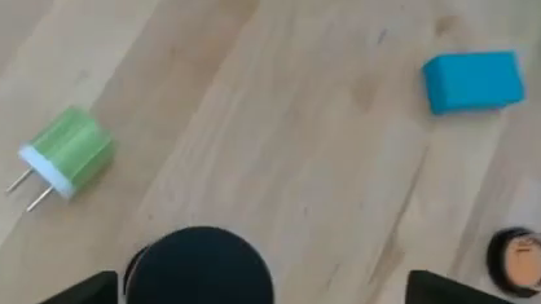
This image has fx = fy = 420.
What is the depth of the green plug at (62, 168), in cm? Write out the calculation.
True span ~ 2.9 cm
Edge pixels: (35, 138), (80, 188)
Span in pixels = sqrt((80 - 35)**2 + (188 - 138)**2) = 67 px
Distance from the camera = focal length * true span / span in pixels = 420 * 2.9 / 67 = 18.2 cm
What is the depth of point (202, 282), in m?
0.12
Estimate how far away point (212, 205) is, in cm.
22.9
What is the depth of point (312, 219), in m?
0.24
